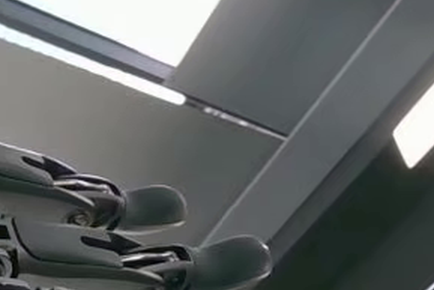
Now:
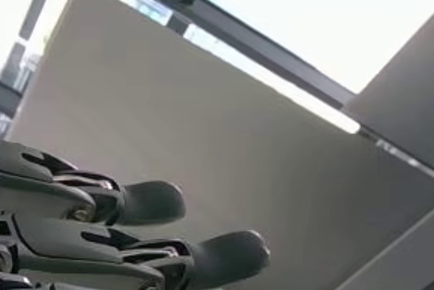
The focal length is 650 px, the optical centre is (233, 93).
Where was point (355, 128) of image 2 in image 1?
[181, 100]
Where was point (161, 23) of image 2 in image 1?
out of view
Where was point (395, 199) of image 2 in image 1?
[231, 160]
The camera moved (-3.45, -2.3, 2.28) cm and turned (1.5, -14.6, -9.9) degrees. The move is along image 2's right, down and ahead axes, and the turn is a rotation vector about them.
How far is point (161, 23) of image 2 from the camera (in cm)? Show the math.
In image 1: out of view, so can't triangulate
Estimated depth: about 263.1 cm
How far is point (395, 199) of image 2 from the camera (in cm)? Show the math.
In image 1: (231, 160)
Lens distortion: small
Without the rotation = (231, 160) rotated by (-1.5, 14.6, 9.9) degrees = (386, 193)
Shift in x = 386 - 395 = -9 px, too small to triangulate
Estimated depth: about 279.4 cm
